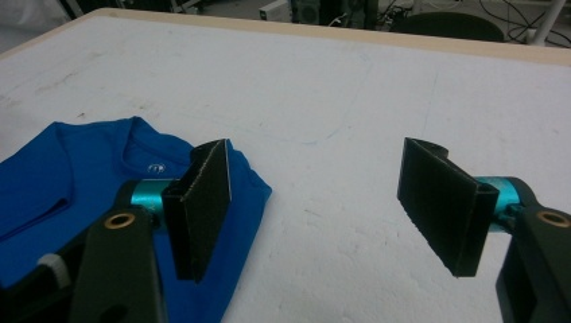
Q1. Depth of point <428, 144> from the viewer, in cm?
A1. The camera is separated from point <428, 144> by 9.8 cm.

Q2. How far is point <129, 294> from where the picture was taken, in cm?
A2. In this image, the depth of point <129, 294> is roughly 4.9 cm.

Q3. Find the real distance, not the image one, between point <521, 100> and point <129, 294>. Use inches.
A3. The distance separating point <521, 100> and point <129, 294> is roughly 13.5 in.

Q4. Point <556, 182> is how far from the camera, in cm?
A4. Measured from the camera, point <556, 182> is 21.0 cm away.

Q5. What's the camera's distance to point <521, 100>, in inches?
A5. The distance between the lens and point <521, 100> is 10.7 in.

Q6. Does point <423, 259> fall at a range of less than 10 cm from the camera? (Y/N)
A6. N

